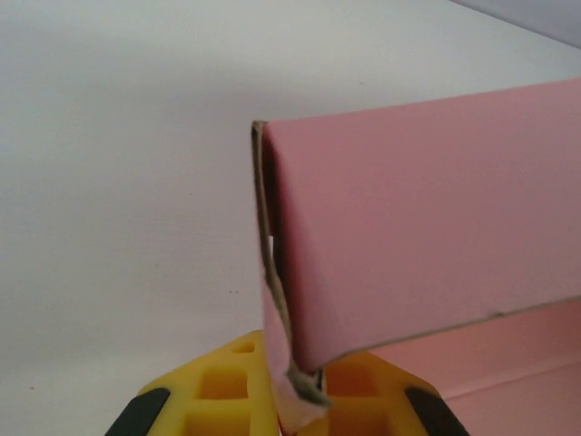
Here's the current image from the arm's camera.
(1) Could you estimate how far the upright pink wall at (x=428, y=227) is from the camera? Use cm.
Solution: Approximately 5.2 cm
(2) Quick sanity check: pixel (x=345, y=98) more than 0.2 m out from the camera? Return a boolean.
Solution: True
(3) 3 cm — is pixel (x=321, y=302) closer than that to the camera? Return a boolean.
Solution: False
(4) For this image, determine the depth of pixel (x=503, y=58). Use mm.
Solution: Approximately 439 mm
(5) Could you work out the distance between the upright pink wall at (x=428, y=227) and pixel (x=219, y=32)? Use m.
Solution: Approximately 0.273 m
